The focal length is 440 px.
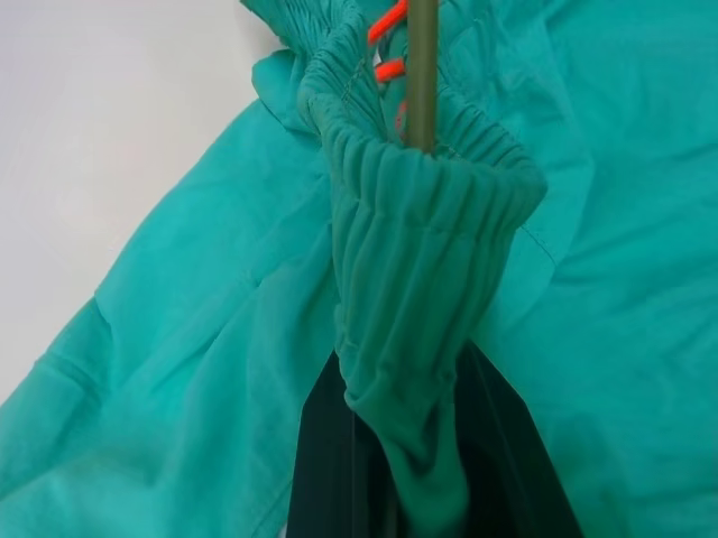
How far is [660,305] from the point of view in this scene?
0.124m

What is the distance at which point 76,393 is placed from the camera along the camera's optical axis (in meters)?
0.138

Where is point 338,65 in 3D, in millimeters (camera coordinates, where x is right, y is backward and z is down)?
(-4, -80, -38)

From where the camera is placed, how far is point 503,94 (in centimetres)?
13.6

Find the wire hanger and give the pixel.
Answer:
(421, 67)

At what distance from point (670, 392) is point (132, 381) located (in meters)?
0.154

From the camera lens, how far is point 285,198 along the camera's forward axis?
14.8 centimetres

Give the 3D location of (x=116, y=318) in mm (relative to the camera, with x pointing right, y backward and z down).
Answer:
(-81, -145, 16)

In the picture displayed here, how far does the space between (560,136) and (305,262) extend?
89 millimetres

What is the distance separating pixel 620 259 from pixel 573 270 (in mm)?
15

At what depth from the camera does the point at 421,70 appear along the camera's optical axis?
6.7 cm

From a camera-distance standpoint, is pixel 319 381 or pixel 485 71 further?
pixel 485 71

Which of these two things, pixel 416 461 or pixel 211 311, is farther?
pixel 211 311

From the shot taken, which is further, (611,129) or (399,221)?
(611,129)

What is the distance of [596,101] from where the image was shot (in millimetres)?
140

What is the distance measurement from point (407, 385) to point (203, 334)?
0.087m

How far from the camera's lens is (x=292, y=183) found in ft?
0.491

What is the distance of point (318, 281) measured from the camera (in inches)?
4.30
